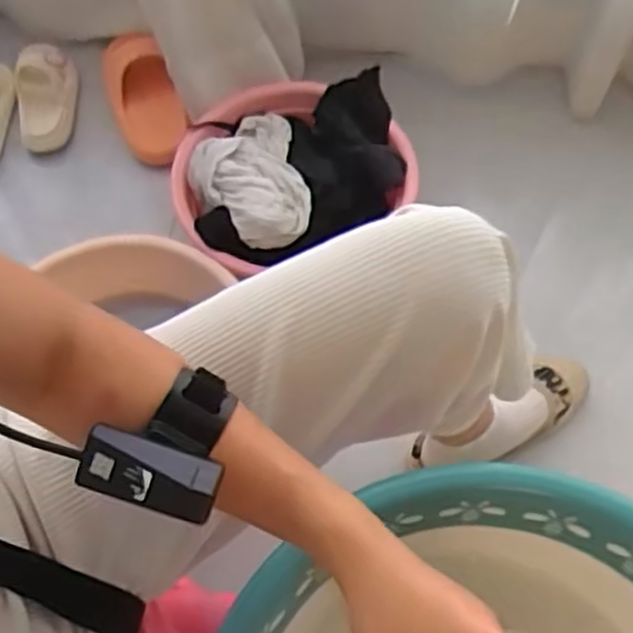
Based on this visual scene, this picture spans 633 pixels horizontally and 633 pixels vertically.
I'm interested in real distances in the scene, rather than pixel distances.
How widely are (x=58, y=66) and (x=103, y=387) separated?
2.987ft

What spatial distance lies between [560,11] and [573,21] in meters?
0.025

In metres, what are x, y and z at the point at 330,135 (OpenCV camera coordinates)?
(0.017, -0.235, 1.028)

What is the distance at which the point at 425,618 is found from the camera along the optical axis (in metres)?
0.382

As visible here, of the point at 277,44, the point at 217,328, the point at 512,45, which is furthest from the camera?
the point at 512,45

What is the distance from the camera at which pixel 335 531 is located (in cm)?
39.4

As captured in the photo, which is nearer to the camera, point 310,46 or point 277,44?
point 277,44

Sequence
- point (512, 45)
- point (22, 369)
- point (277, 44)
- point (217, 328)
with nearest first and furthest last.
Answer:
1. point (22, 369)
2. point (217, 328)
3. point (277, 44)
4. point (512, 45)

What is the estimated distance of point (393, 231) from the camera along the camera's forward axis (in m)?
0.522

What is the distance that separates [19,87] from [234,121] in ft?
1.119

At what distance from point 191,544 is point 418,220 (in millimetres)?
265

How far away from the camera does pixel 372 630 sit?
0.383 m

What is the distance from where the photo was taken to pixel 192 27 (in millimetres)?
1007

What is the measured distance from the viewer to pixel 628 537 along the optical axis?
0.508 metres

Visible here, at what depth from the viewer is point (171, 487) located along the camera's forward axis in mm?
369

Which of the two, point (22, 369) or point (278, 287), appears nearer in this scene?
point (22, 369)

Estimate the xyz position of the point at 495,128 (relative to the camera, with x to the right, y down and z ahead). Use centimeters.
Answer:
(25.4, -26.6, 113.0)

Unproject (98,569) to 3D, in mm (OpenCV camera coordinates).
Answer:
(-141, 164, 492)

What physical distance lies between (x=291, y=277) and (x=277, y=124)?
55.1cm

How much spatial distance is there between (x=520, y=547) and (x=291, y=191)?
0.502 m

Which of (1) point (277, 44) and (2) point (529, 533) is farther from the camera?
(1) point (277, 44)

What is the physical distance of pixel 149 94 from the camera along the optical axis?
1.183 metres

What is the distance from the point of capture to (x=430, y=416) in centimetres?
58.4
